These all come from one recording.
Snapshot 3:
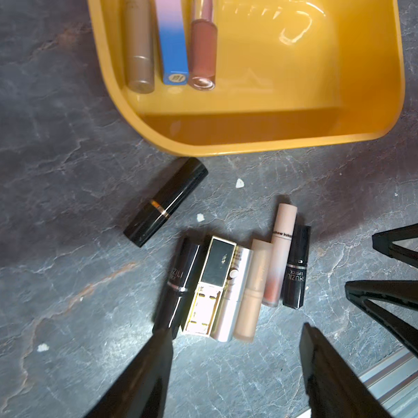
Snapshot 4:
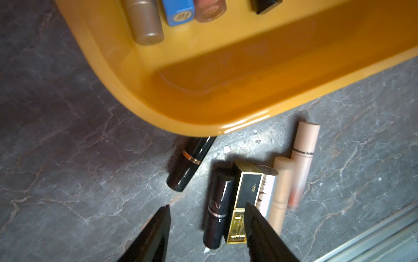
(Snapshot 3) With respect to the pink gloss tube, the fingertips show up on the left side of the frame.
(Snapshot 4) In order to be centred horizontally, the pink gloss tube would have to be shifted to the left.
